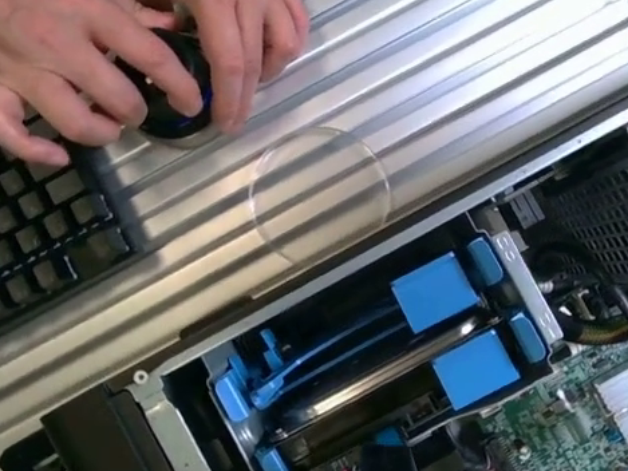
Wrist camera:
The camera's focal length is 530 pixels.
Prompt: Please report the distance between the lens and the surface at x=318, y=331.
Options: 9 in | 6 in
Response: 9 in

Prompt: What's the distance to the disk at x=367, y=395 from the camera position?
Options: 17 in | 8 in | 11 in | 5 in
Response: 8 in

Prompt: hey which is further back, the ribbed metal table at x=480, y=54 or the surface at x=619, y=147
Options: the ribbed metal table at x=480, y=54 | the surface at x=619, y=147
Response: the ribbed metal table at x=480, y=54

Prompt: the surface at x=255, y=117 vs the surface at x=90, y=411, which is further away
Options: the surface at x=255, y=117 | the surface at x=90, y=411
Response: the surface at x=255, y=117

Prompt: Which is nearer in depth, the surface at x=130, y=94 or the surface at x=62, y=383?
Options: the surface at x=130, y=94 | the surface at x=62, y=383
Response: the surface at x=130, y=94

